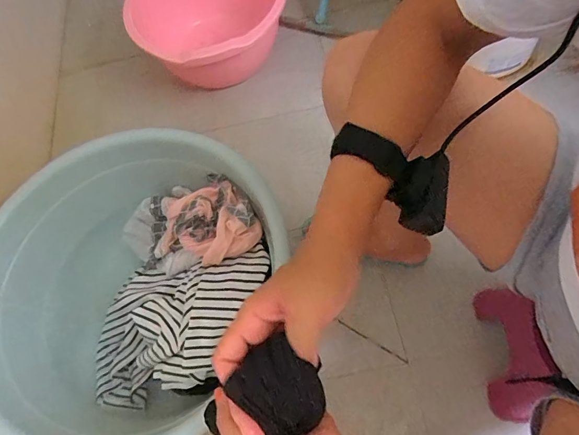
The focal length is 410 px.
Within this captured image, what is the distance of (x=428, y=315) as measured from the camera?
76.5cm

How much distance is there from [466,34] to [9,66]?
107.9cm

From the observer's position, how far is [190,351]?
2.088 feet

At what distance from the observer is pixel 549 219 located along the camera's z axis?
439 mm

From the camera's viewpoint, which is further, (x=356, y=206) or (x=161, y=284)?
(x=161, y=284)

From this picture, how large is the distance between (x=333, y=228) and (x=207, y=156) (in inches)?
18.32

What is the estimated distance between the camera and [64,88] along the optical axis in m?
1.122

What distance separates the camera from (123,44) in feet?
3.726

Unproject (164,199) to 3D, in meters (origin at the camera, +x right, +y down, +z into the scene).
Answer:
(-0.249, -0.036, 0.809)

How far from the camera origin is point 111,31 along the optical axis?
1.140 metres

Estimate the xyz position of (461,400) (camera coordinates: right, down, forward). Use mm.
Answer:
(296, 314, 699)

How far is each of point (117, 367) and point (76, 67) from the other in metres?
0.830

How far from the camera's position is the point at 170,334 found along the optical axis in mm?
661

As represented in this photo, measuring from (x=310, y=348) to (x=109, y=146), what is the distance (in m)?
0.612

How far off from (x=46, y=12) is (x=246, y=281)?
3.928 ft

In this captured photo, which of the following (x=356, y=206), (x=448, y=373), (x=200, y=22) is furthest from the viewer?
(x=200, y=22)

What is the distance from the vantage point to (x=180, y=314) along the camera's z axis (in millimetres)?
663

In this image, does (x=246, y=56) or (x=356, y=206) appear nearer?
(x=356, y=206)

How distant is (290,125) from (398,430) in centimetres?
67.8

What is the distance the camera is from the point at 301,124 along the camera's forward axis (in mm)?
987

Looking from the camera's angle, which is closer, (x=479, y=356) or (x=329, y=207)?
(x=329, y=207)

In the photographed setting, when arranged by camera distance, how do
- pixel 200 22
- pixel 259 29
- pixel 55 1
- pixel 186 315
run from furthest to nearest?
pixel 55 1, pixel 200 22, pixel 259 29, pixel 186 315

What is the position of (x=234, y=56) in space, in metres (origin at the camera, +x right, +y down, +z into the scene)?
(-0.121, -0.354, 0.893)
